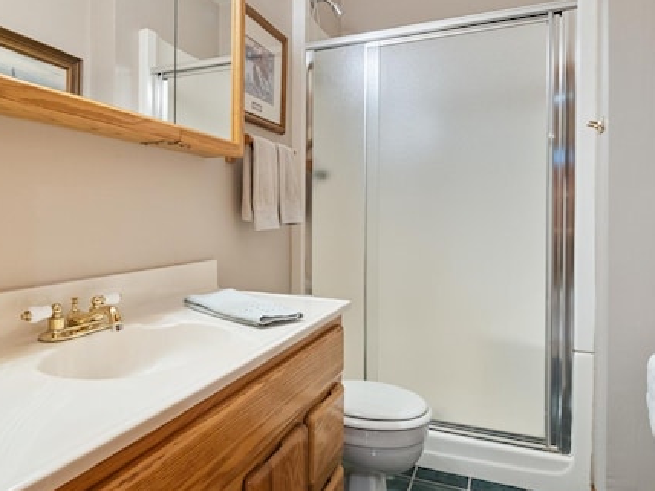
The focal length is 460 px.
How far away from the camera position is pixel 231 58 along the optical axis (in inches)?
56.6

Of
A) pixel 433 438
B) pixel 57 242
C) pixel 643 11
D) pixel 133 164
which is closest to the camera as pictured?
pixel 57 242

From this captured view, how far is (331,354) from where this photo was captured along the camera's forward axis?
120 cm

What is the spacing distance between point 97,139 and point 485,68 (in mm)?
1657

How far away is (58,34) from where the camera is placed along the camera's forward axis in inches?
33.6

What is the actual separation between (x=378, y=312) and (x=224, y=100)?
1.26 meters

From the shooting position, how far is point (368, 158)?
7.13 ft

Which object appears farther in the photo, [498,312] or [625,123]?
[498,312]

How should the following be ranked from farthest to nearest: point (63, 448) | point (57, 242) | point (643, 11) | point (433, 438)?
point (433, 438) → point (643, 11) → point (57, 242) → point (63, 448)

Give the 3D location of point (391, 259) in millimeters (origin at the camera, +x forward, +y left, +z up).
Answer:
(2199, -285, -60)

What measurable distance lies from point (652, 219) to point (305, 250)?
1.28m

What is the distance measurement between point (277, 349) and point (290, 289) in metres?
1.23

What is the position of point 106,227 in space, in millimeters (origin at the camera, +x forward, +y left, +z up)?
(1048, 539, 44)

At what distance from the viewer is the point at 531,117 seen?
1.95 m

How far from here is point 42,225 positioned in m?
0.88

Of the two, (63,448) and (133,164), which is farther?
(133,164)

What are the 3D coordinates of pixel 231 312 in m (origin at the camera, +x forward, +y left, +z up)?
(1.08, 0.23, -0.16)

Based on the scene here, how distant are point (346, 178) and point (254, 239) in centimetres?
64

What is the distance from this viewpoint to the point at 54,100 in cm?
80

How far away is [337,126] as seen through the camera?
7.19 feet

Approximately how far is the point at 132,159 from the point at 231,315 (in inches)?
19.0

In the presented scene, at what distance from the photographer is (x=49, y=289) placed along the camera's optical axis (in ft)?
2.92

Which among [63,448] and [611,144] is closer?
[63,448]
